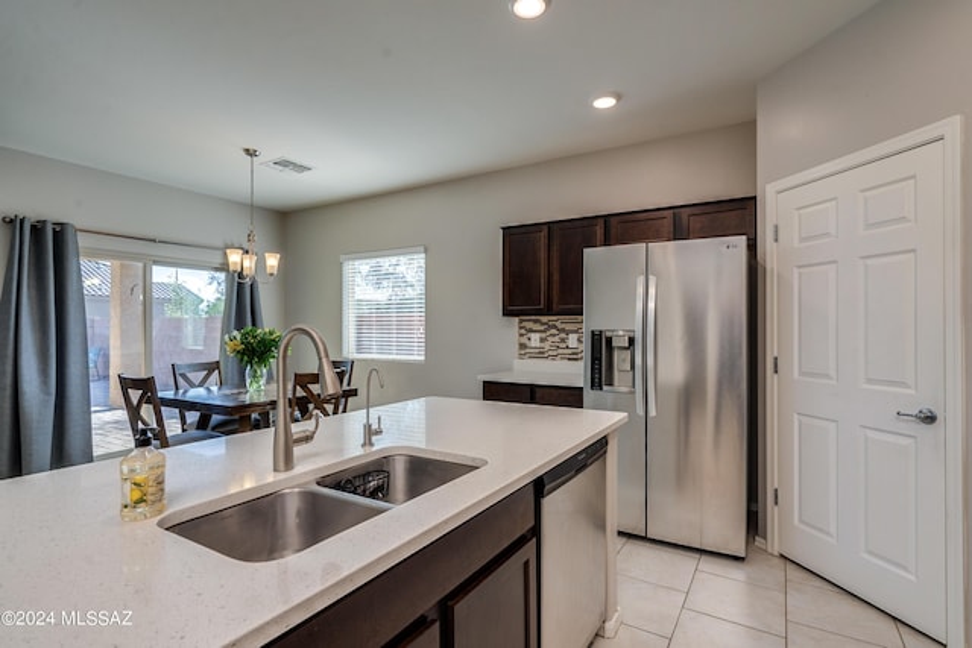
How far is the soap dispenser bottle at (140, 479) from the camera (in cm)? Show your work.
Opposite edges: (143, 427), (142, 520)
Real size: about 19.8 cm
Size in the image = sqrt((143 - 142)^2 + (520 - 427)^2) = 93 px
Focal length: about 490 px
Depth = focal length * real size / size in the image = 490 * 19.8 / 93 = 104.3 cm
